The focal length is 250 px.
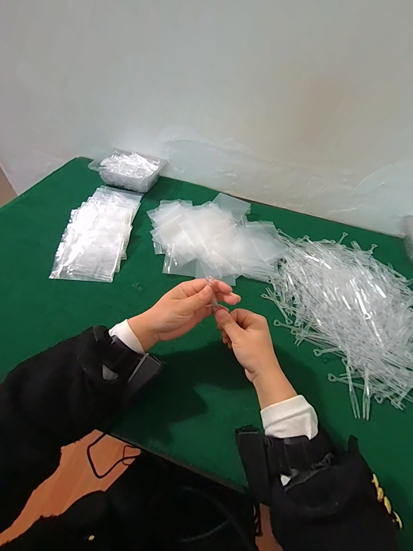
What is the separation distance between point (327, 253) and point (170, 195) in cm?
42.5

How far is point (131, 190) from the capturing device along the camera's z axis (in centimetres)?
66.6

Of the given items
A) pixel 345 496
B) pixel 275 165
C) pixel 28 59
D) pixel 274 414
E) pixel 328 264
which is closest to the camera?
pixel 345 496

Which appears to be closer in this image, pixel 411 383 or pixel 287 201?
pixel 411 383

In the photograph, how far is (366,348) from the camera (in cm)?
41.7

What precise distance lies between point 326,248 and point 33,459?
61.1 centimetres

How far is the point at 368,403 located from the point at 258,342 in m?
0.204

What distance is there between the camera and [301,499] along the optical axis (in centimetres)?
25.1

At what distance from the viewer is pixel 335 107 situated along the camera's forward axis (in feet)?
1.748

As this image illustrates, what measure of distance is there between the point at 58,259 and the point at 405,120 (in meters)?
0.752

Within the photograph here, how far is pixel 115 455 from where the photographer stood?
0.470 metres

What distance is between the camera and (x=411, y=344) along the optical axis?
429mm

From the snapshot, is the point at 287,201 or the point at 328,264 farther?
the point at 287,201

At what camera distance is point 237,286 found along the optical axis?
49.4cm

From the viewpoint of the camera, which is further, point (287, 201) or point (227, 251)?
point (287, 201)

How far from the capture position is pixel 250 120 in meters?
0.581

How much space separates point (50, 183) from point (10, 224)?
16.7 centimetres

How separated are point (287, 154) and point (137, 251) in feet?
1.397

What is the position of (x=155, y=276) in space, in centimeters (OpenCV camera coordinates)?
(-10.2, 0.3, 49.7)

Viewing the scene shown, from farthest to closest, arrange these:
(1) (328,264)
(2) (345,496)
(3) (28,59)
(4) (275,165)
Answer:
1. (3) (28,59)
2. (4) (275,165)
3. (1) (328,264)
4. (2) (345,496)

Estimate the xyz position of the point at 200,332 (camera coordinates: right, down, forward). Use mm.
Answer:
(-11, 99, 431)

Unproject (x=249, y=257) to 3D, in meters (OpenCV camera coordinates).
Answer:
(0.094, -0.039, 0.537)

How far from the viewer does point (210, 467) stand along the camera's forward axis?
12.57 inches
